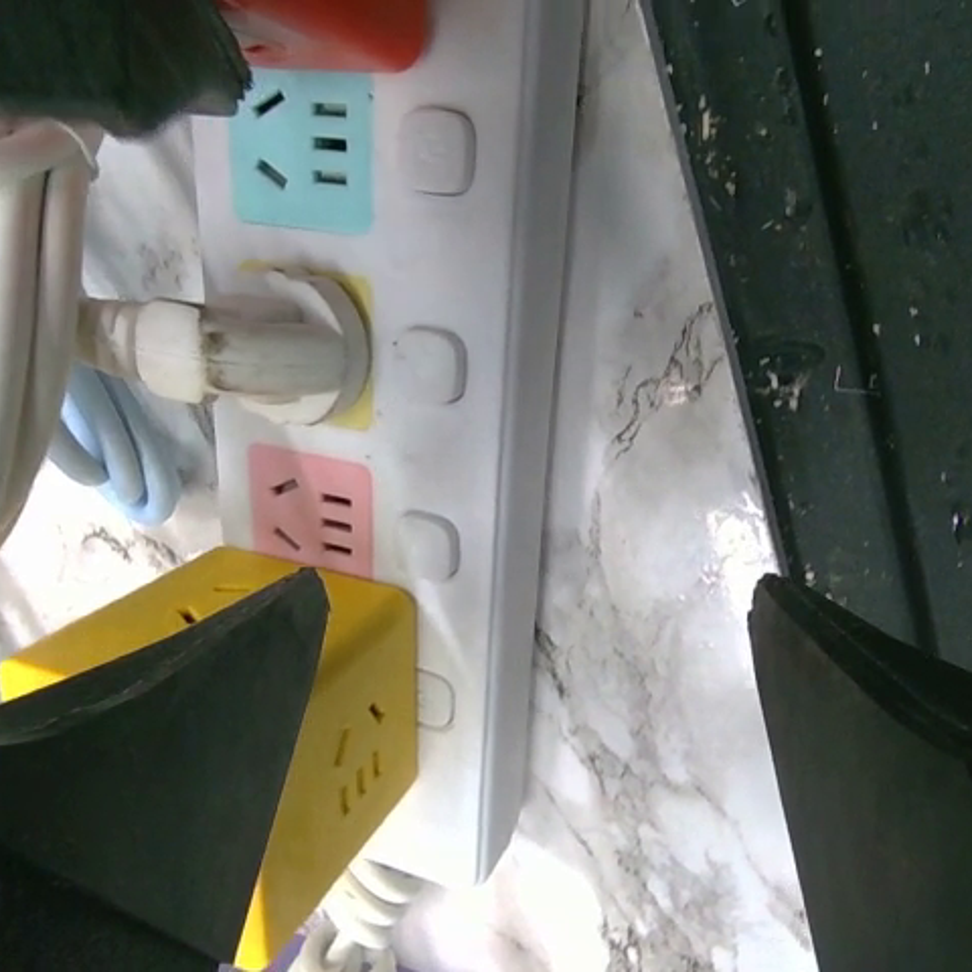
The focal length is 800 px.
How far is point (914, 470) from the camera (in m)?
0.179
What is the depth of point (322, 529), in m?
0.190
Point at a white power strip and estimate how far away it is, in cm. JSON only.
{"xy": [454, 201], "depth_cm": 15.5}
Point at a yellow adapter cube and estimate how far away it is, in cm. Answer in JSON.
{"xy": [351, 774], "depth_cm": 17.3}
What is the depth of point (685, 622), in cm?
20.6
